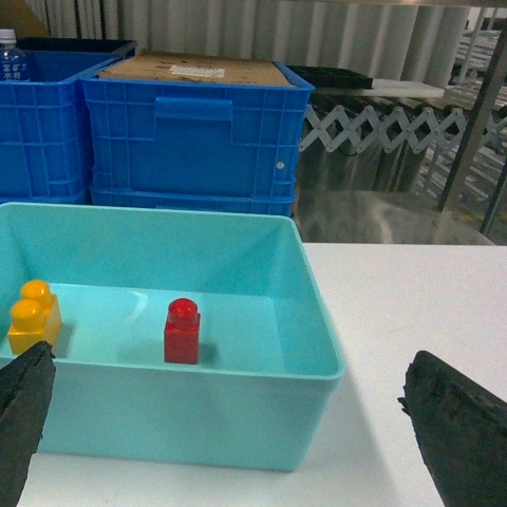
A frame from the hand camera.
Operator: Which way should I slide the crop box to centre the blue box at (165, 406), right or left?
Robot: left
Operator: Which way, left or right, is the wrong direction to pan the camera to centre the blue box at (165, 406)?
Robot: right
